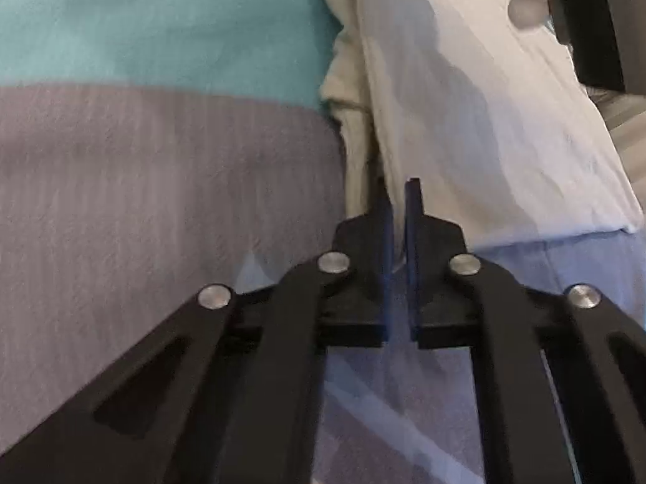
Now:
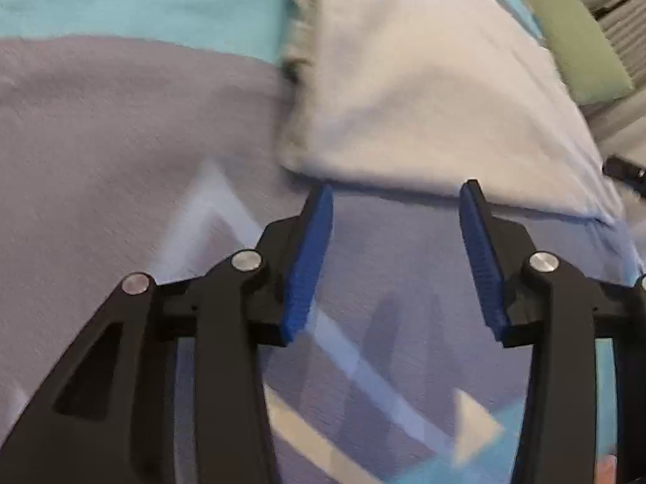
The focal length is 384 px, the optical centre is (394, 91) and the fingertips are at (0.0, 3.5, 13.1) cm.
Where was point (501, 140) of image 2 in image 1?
[545, 163]
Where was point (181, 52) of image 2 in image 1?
[190, 101]
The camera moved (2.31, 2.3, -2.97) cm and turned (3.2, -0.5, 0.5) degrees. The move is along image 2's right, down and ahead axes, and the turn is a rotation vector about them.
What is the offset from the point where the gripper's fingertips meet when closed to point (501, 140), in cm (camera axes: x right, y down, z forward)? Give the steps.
Same point in image 1: (545, 163)
Lens distortion: too large to triangulate
Estimated depth ≈ 24.4 cm
Right of the camera ≈ 7.0 cm
Down from the camera ≈ 3.2 cm
Offset = (right, down, depth) - fingertips = (7.0, 3.2, 24.4) - (0.0, 3.5, 13.1) = (7.0, -0.3, 11.3) cm
Is that point where the fingertips would close? no
